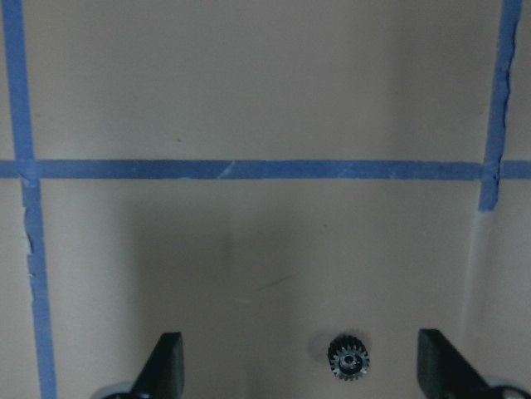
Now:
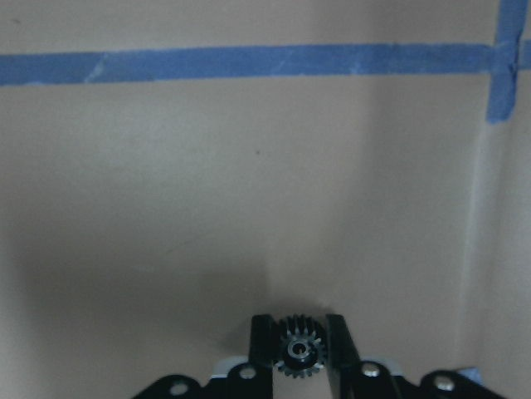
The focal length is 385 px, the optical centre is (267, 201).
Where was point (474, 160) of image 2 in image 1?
[470, 235]
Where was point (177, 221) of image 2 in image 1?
[269, 268]
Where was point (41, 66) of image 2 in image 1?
[191, 167]
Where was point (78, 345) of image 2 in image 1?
[192, 351]
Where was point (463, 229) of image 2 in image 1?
[462, 281]
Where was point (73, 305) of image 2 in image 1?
[192, 323]
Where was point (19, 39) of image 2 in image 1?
[179, 151]
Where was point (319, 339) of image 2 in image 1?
[364, 352]
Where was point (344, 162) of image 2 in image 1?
[383, 234]
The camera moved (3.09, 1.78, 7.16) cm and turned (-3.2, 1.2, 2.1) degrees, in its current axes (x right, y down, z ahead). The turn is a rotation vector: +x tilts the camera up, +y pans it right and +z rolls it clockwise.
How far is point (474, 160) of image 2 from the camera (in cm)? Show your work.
In image 1: (470, 235)
Lens distortion: small
Without the rotation = (470, 235) rotated by (3.2, -1.2, -2.1) degrees = (460, 206)
Parallax in y = 206 - 160 = 46 px
Pixels from centre = 206 - 201 = 5 px
Depth = (focal length × move down - pixels from centre × move ahead) / parallax = (385 × 1.78 - 5 × 7.16) / 46 = (685.3 - 35.8) / 46 = 649.5 / 46 = 14.1 cm
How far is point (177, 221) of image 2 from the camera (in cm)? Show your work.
In image 1: (269, 268)
Lens distortion: small
Without the rotation = (269, 268) rotated by (3.2, -1.2, -2.1) degrees = (263, 246)
Parallax in x = 263 - 177 = 86 px
Pixels from centre = 263 - 267 = -4 px
Depth = (focal length × move right - pixels from centre × move ahead) / parallax = (385 × 3.09 - (-4) × 7.16) / 86 = (1189.65 - (-28.64)) / 86 = 1218.29 / 86 = 14.2 cm
